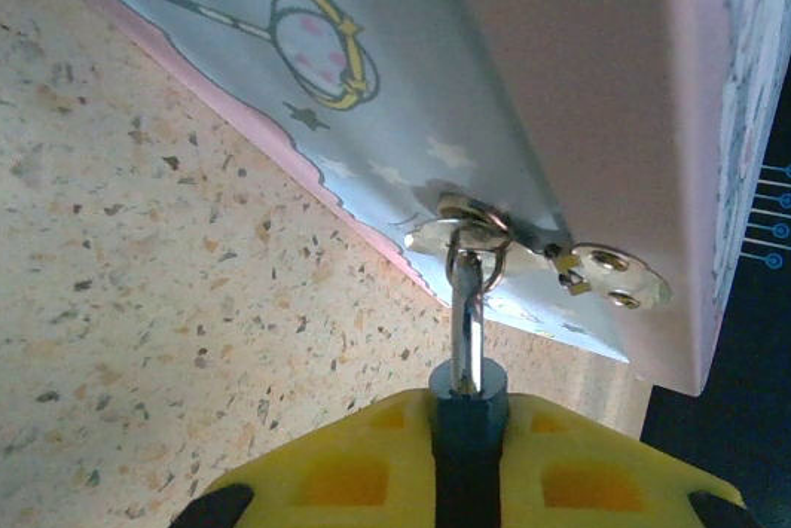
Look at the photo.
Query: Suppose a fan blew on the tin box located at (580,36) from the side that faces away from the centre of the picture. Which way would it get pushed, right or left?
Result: left
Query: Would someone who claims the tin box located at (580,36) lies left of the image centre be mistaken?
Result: yes
